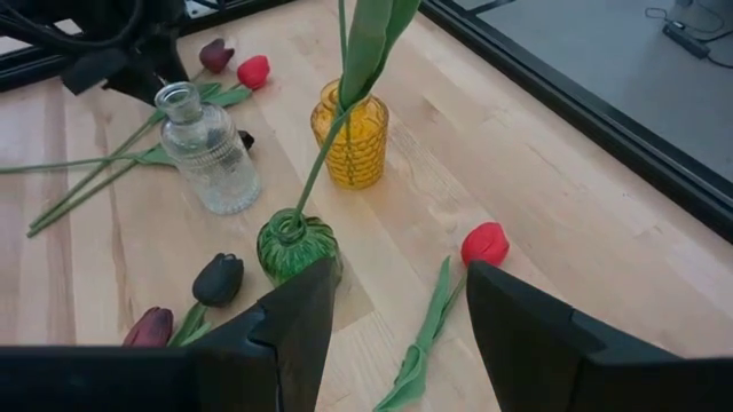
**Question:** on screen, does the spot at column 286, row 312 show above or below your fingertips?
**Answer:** Below.

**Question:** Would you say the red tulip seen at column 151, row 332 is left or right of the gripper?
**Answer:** Left.

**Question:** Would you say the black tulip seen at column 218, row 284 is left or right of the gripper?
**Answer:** Left.

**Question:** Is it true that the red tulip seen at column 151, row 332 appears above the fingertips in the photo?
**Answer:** No.

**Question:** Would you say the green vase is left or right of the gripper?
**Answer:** Left.

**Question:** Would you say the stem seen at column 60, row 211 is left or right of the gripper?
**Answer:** Left.

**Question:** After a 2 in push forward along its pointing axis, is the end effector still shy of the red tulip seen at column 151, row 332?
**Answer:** Yes.

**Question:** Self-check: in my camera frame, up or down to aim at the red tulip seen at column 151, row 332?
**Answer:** Down.

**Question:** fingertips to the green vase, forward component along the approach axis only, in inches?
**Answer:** 6.0 in.

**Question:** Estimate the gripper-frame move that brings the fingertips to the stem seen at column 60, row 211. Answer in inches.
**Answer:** Left: 13.4 in, down: 3.4 in and forward: 10.6 in.

